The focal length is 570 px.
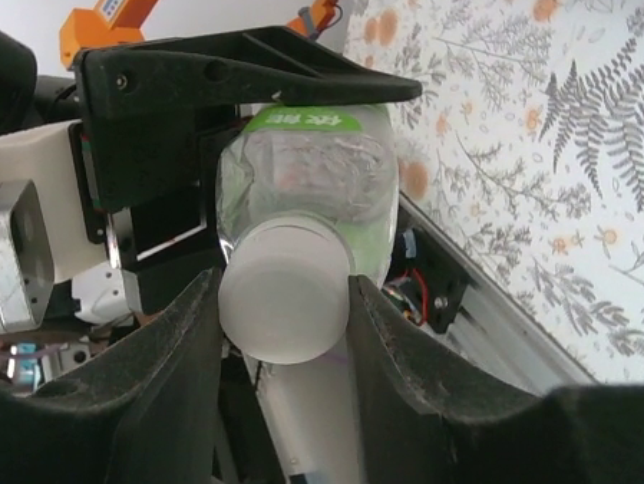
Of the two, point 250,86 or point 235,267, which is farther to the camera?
point 250,86

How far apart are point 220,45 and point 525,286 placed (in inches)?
12.43

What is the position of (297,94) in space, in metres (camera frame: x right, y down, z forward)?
(-0.009, -0.056, 0.209)

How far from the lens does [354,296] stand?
12.9 cm

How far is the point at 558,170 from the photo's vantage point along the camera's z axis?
40.7cm

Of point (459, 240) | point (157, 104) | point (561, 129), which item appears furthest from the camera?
point (459, 240)

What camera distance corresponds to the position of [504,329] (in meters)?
0.470

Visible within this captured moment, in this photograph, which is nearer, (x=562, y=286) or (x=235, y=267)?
(x=235, y=267)

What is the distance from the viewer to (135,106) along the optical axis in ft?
0.628

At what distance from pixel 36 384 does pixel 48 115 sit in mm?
469

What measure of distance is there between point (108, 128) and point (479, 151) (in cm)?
35.7

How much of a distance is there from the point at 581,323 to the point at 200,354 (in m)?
0.354

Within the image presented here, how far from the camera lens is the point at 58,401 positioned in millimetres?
66

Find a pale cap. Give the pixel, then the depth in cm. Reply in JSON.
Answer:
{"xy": [284, 286], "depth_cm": 13.2}

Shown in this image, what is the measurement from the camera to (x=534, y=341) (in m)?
0.439

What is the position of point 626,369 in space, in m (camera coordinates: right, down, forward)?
(0.189, 0.079, 0.365)

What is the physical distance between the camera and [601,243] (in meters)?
0.377

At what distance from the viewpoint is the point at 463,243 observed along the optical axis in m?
0.510
